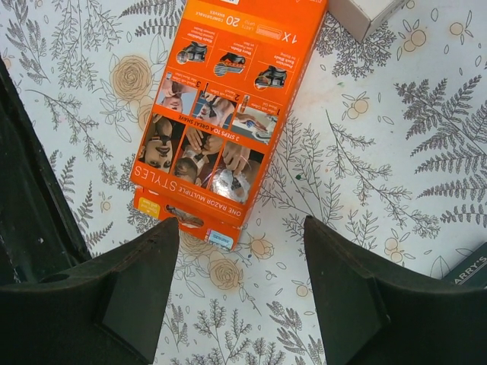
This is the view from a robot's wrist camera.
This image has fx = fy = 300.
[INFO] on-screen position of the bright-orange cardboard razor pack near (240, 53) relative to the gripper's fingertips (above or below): above
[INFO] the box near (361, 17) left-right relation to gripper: right
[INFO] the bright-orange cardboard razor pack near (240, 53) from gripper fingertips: 13.0 cm
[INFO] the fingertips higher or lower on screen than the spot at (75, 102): lower
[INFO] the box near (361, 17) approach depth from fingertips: 12.6 cm
